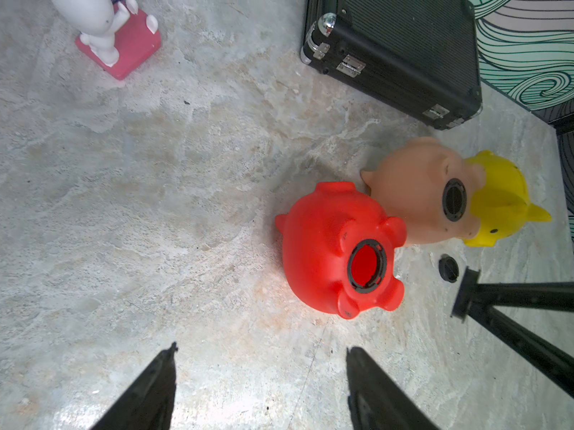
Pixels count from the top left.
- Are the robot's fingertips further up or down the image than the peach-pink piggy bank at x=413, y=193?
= Down.
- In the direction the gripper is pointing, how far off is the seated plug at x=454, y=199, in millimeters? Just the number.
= 183
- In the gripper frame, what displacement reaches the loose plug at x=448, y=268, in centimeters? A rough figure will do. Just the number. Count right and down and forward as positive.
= [30, 15, 24]
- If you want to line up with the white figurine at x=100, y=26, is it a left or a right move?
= left
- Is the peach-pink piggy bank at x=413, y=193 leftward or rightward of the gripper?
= right
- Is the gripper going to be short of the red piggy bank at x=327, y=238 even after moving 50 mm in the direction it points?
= Yes.
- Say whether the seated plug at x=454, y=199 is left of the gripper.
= No.
